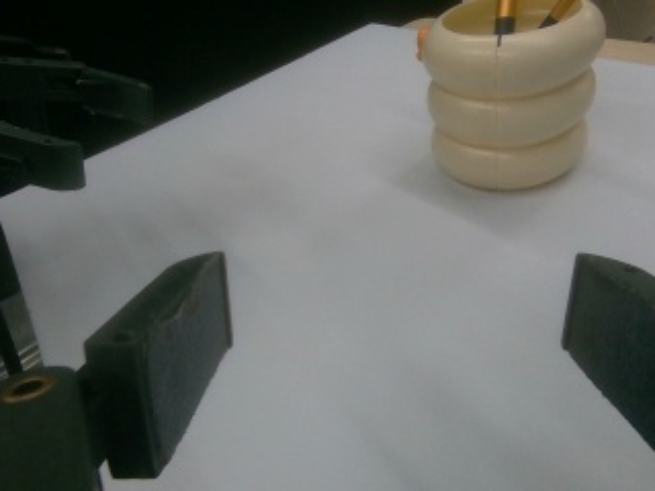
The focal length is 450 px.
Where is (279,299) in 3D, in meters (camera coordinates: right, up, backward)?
(-0.028, -0.032, -0.267)

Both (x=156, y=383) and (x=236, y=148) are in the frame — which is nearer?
(x=156, y=383)

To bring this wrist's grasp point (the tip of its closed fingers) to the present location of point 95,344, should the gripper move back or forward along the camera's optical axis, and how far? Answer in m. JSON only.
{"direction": "back", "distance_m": 0.046}

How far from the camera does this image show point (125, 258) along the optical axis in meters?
0.34

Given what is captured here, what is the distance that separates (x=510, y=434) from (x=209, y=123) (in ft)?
1.37

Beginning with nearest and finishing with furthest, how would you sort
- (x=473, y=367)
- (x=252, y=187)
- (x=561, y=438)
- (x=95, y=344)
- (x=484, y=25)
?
(x=95, y=344), (x=561, y=438), (x=473, y=367), (x=484, y=25), (x=252, y=187)

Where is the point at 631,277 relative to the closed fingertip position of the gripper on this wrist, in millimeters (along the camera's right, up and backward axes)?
(42, 0, 31)

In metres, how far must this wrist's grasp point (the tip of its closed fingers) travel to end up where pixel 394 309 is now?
0.13

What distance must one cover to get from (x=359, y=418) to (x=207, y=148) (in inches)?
12.67

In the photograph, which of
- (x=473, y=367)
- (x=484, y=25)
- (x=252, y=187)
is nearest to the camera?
(x=473, y=367)

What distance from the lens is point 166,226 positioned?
0.35m

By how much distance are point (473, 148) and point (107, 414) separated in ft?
0.85

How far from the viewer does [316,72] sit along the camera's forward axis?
523mm

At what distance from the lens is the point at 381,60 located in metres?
0.51

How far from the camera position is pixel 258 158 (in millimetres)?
401

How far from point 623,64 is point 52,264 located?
507 mm

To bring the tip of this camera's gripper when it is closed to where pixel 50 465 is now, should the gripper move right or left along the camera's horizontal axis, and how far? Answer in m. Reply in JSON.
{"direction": "left", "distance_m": 0.046}

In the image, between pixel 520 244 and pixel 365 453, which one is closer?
pixel 365 453

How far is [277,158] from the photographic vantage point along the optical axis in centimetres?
39.4

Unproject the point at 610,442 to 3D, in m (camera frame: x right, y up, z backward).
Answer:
(0.110, -0.077, -0.166)

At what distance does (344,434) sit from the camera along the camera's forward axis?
19.6 centimetres

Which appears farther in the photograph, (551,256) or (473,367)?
(551,256)

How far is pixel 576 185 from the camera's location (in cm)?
27.8

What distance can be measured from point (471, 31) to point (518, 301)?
7.42 inches

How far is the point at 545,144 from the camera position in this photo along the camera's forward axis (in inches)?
10.27

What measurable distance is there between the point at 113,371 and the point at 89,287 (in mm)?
287

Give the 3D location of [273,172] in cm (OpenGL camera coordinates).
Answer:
(-4.5, 6.1, -37.7)
